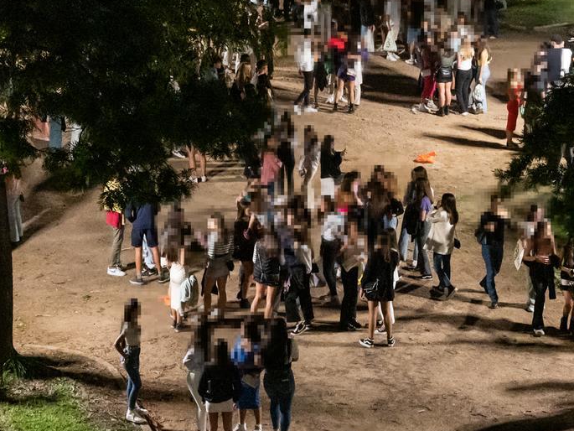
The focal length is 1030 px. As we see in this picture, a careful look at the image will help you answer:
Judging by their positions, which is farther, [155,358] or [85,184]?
[155,358]

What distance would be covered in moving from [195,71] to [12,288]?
3613 mm

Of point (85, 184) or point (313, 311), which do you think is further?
point (313, 311)

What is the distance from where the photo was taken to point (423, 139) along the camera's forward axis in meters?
22.8

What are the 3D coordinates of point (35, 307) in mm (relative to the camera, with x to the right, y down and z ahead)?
(-3809, 1390, 15491)

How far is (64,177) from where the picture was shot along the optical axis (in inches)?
432

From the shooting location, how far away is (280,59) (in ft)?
90.0

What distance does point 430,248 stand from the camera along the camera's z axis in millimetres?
15663

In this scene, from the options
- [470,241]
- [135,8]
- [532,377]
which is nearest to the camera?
[135,8]

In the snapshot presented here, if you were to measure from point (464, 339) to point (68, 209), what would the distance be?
337 inches

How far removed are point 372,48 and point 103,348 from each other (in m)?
16.1

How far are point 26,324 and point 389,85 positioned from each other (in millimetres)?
14052

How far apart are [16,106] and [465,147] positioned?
1337cm

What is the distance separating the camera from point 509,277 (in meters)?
16.9

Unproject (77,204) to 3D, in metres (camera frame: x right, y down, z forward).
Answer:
(-4.05, -0.22, 19.85)

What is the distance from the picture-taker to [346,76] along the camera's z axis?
2375cm

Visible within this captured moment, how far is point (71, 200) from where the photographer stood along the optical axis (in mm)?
20081

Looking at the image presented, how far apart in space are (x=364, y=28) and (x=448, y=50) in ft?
11.0

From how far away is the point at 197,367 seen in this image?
11103 millimetres

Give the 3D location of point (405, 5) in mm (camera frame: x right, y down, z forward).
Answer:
(3194, -5678, 28090)

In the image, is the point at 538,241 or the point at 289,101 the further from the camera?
the point at 289,101

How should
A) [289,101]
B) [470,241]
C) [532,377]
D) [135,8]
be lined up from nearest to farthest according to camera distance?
[135,8]
[532,377]
[470,241]
[289,101]

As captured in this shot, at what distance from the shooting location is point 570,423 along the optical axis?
41.2 feet
